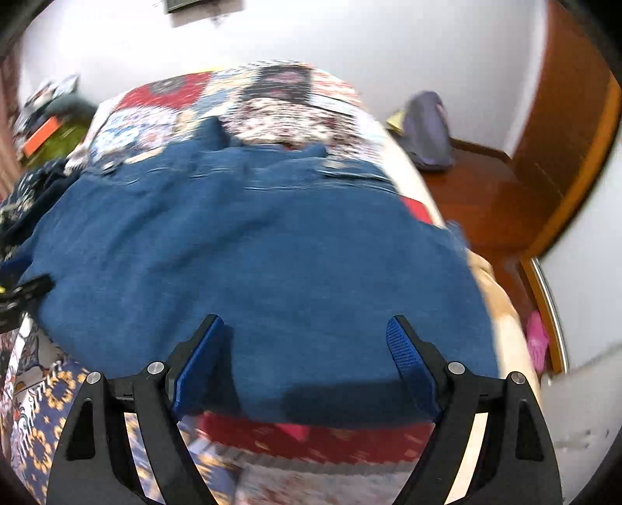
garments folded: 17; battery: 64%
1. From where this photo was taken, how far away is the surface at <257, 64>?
20.7 inches
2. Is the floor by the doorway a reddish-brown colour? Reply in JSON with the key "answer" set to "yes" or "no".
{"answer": "yes"}
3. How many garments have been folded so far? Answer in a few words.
17 garments
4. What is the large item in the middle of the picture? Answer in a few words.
a blue denim garment
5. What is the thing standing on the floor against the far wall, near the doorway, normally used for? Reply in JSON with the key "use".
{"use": "carrying belongings"}
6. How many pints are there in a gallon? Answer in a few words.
8 pints
